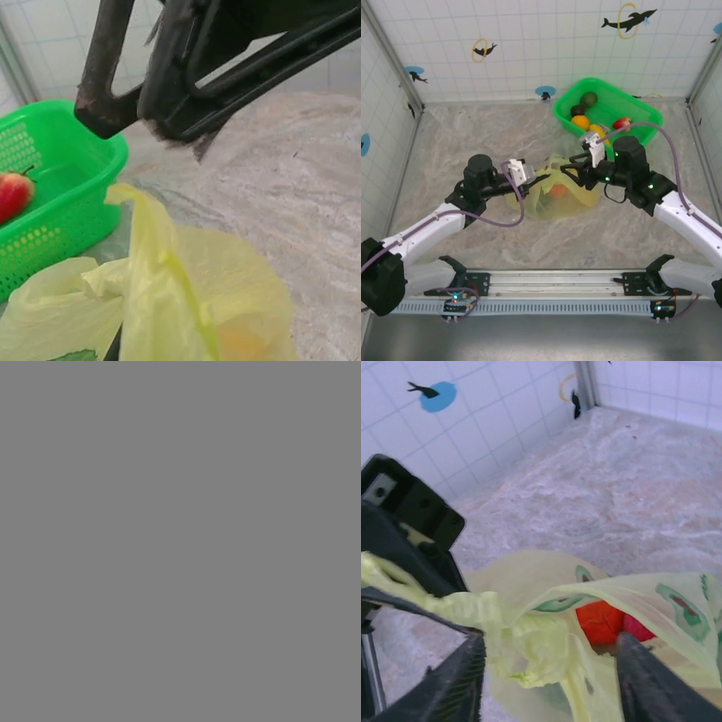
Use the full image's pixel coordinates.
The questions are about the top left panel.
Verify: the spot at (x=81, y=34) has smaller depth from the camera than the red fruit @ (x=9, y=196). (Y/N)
N

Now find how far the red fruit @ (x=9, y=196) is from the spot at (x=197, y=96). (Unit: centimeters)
48 cm

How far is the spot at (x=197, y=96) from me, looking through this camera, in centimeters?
10 cm

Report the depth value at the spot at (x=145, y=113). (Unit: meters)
0.10 m

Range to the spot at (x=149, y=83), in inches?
4 in

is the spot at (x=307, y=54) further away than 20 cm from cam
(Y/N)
N

